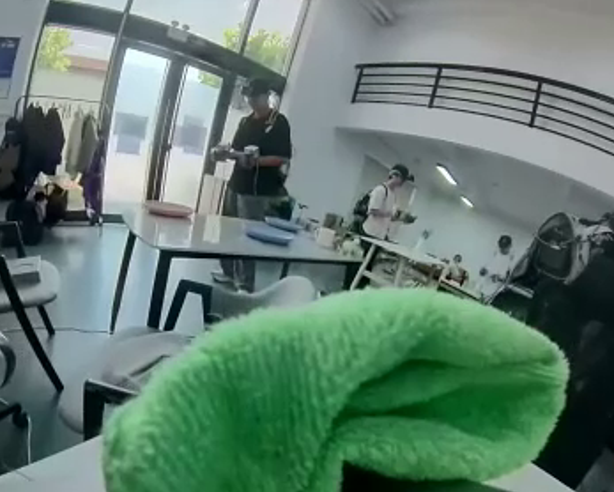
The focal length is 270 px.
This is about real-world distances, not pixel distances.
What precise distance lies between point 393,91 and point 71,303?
522.6 cm

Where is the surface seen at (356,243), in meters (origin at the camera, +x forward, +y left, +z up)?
(1.500, -0.274, 0.018)

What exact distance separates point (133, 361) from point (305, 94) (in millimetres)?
4731

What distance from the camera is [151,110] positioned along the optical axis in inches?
125.40

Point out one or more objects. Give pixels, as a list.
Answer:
- cloth (330, 392)

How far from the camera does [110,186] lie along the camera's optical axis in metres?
3.080

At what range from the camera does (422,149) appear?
4.580m

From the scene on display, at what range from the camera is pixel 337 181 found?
17.705 ft

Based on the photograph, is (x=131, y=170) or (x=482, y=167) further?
(x=482, y=167)

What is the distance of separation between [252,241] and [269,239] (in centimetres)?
9.0

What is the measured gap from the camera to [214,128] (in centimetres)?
383.0

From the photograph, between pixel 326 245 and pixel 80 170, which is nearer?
pixel 326 245

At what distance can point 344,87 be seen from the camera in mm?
4792

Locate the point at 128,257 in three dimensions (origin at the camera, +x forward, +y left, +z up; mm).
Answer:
(1184, 894, -24)

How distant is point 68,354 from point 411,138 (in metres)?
5.015

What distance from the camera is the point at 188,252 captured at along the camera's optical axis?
0.794 meters

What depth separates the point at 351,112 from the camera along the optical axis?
488.0cm
